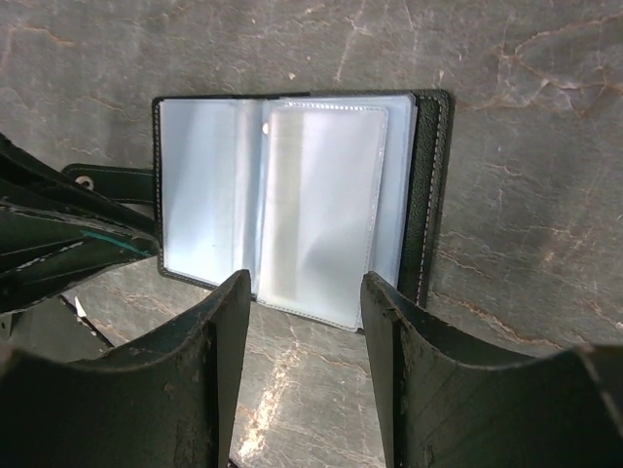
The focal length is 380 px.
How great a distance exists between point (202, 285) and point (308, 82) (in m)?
0.121

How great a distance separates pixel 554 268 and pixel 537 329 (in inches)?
0.94

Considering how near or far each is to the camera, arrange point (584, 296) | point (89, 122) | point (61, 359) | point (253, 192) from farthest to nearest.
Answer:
point (61, 359) → point (89, 122) → point (253, 192) → point (584, 296)

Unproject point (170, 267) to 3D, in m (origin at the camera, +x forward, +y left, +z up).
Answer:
(0.223, 0.082, -0.019)

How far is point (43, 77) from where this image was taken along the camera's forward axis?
266 millimetres

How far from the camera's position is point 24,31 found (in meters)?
0.268

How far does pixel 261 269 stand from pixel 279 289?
1.4cm

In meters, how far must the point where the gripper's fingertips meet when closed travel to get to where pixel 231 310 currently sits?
0.043

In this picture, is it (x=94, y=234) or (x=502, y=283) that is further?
(x=94, y=234)

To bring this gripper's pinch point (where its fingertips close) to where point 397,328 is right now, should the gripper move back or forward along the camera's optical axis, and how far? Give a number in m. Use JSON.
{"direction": "back", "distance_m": 0.058}

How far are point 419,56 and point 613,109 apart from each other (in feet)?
0.219

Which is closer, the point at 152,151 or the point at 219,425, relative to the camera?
the point at 219,425

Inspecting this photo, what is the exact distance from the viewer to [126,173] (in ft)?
0.716

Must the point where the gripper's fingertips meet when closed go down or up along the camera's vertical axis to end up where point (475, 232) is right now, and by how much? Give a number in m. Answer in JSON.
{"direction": "up", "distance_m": 0.019}

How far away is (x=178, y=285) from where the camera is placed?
23.2 cm

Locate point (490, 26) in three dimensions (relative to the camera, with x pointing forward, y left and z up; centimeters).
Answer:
(13.3, -6.3, 7.3)

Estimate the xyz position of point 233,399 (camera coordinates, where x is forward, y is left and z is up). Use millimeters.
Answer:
(115, 23, -49)

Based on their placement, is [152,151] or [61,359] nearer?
[152,151]

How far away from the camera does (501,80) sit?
13.4 centimetres

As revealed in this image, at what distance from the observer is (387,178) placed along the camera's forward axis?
15.1 centimetres

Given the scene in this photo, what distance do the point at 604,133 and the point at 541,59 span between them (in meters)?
0.031

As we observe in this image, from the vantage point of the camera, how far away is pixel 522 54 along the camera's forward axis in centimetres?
12.9

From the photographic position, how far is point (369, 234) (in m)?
0.158

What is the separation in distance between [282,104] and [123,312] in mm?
188

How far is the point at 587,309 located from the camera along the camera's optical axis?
0.132 metres

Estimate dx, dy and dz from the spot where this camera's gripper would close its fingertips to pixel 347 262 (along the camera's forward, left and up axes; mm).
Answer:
(16, -18, 6)

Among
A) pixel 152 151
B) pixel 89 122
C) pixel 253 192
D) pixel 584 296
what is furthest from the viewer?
pixel 89 122
